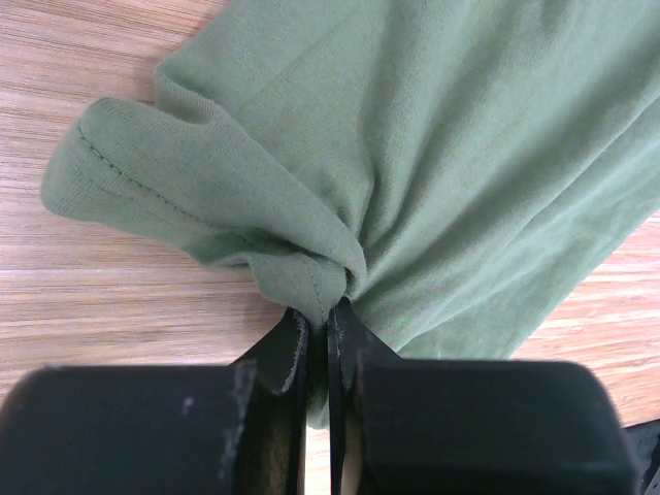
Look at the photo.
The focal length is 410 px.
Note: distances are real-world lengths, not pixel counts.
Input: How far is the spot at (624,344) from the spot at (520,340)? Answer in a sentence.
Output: The spot at (624,344) and the spot at (520,340) sit about 10.3 cm from each other.
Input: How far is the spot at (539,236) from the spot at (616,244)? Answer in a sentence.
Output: The spot at (539,236) and the spot at (616,244) sit about 5.8 cm from each other.
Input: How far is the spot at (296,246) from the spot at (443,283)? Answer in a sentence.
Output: The spot at (296,246) and the spot at (443,283) sit about 7.1 cm from each other.
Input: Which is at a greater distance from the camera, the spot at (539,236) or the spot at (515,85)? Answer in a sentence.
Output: Between the spot at (515,85) and the spot at (539,236), the one that lies farther from the camera is the spot at (539,236).
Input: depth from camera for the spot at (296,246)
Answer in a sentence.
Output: Looking through the camera, the spot at (296,246) is about 14.1 cm away.
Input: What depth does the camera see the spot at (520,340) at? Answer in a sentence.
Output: The spot at (520,340) is at a depth of 21.5 cm.
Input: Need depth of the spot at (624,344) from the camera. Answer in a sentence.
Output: Measured from the camera, the spot at (624,344) is 26.2 cm away.
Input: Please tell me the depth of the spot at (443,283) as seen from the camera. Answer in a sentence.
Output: From where the picture was taken, the spot at (443,283) is about 17.4 cm away.
